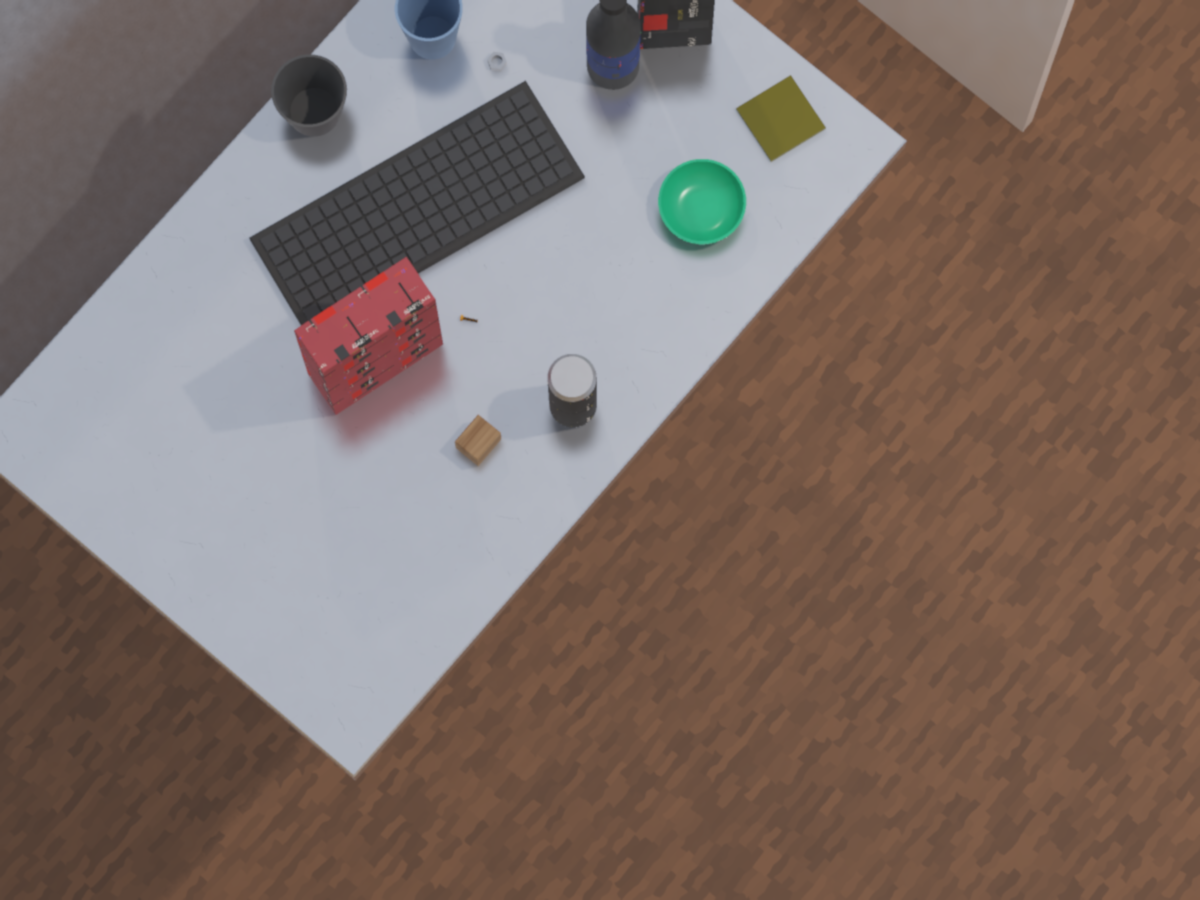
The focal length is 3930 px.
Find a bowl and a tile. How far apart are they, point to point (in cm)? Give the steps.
Bowl: pixel (702, 201), depth ~ 439.2 cm
Tile: pixel (780, 118), depth ~ 441.0 cm
Offset across the image ~ 12.9 cm
Depth offset = 441.0 - 439.2 = 1.8 cm
Distance = sqrt(offset across the image**2 + depth offset**2) = sqrt(12.9**2 + 1.8**2) = 13.0 cm
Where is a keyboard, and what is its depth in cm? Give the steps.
Position in the image: (420, 202)
Opposite edges: (278, 286), (555, 129)
Apparent span = sqrt((555 - 278)**2 + (286 - 129)**2) = 318 px
Actual span ~ 35.6 cm
Depth = focal length * actual span / apparent span = 3930 * 35.6 / 318 = 440.0 cm
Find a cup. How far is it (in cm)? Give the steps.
Position in the image: (430, 25)
Opposite edges: (402, 30), (457, 30)
Apparent span = 457 - 402 = 55 px
Actual span ~ 6.4 cm
Depth = focal length * actual span / apparent span = 3930 * 6.4 / 55 = 457.3 cm
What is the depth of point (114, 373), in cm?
435.6
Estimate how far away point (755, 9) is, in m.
5.199
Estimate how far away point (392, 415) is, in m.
4.344
